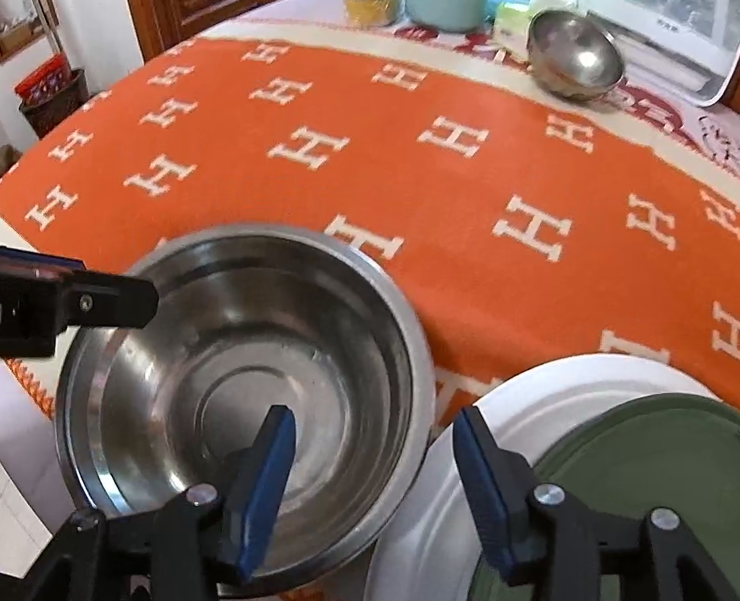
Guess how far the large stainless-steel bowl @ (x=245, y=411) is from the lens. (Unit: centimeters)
I'd say 18.1 centimeters.
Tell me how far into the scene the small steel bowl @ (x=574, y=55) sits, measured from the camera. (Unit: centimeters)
Estimated at 33.8 centimeters.
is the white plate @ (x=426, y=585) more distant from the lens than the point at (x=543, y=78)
no
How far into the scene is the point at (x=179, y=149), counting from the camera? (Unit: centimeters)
Estimated at 30.1 centimeters.
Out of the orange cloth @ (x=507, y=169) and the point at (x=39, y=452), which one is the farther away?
The orange cloth @ (x=507, y=169) sits farther back.
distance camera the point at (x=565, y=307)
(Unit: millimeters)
Roughly 215 millimeters.
